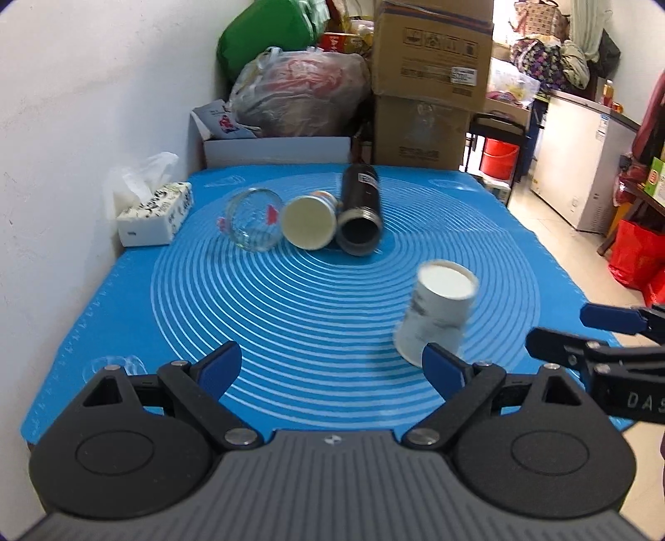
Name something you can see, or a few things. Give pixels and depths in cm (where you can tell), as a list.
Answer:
- black flask (360, 212): 37.5 cm
- glass jar (254, 225)
- tissue box (156, 212): 39.5 cm

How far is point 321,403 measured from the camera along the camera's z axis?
239 mm

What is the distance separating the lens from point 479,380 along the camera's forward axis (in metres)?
0.084

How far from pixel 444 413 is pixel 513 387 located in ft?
0.108

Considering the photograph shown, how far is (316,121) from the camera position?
698 millimetres

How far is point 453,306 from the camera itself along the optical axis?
0.232 m

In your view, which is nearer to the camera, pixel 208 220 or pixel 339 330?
pixel 339 330

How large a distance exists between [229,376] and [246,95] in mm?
796

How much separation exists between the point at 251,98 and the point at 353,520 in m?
0.851

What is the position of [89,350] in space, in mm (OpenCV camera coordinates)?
(-270, 86, 256)

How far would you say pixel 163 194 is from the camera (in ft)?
1.417

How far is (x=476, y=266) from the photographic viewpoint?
0.398 metres

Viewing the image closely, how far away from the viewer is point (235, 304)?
32.9 centimetres

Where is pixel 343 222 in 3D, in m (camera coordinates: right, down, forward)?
(0.012, -0.061, 0.377)

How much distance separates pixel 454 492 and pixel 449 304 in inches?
7.95

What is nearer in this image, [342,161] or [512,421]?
[512,421]

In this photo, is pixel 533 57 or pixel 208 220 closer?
pixel 208 220

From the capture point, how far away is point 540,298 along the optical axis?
346 millimetres
